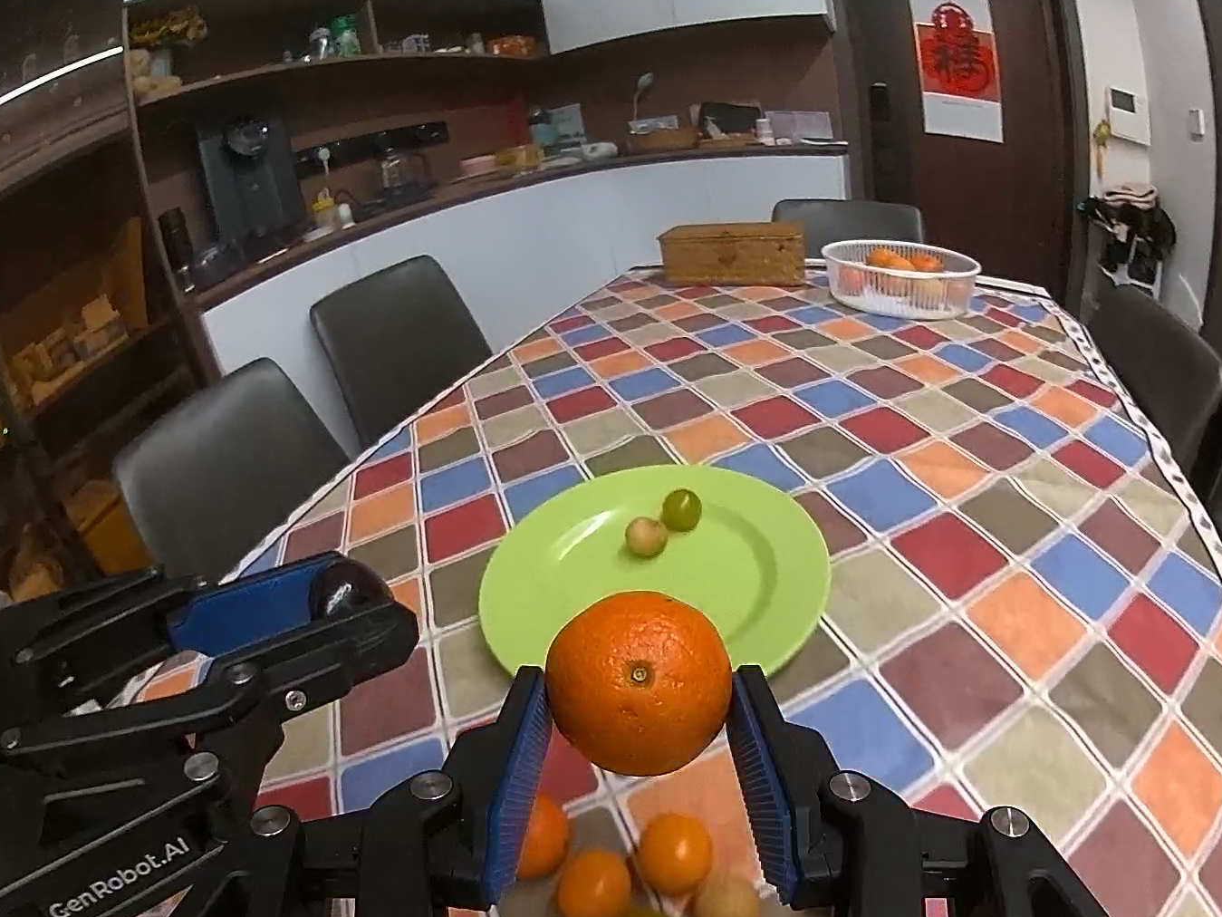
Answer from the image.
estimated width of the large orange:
1.6 inches
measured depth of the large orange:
4.2 inches
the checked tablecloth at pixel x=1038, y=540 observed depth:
13.2 inches
